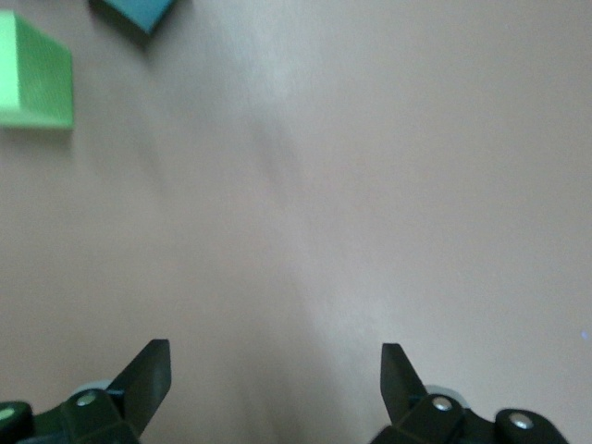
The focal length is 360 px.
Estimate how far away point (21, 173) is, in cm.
29.7
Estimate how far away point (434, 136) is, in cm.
31.2
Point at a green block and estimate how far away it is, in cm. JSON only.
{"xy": [35, 64], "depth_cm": 25.0}
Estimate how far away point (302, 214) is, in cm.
31.3
